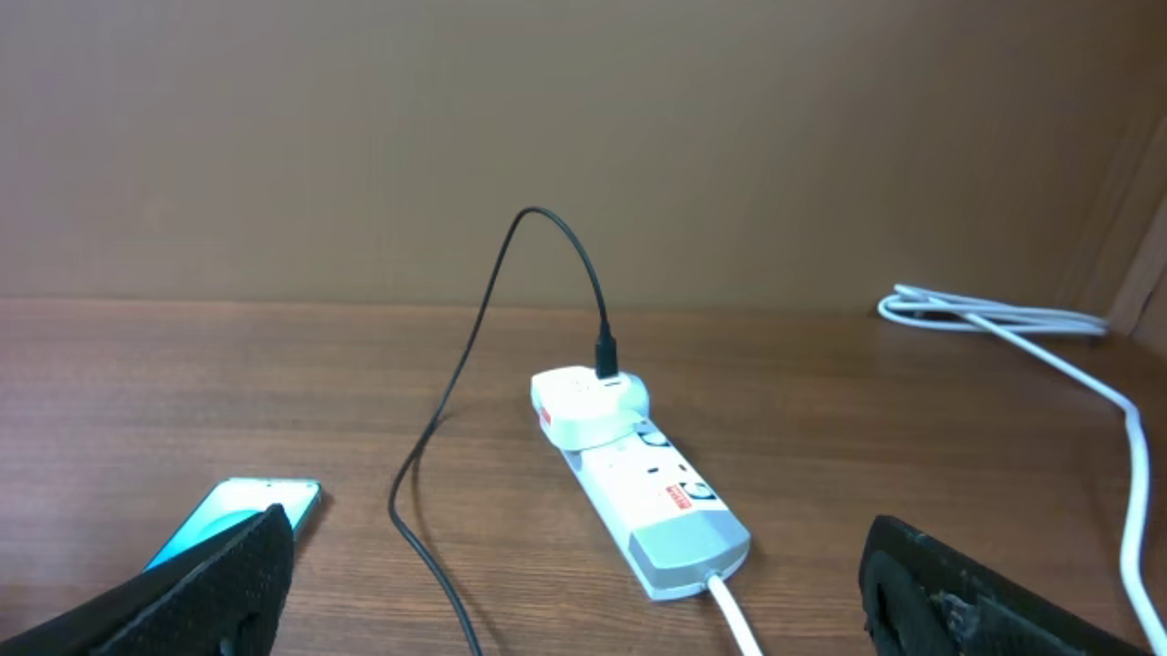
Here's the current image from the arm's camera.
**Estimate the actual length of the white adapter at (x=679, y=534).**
Approximately 15.9cm

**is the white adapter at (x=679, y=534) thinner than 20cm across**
Yes

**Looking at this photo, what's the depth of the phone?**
Approximately 35.8cm

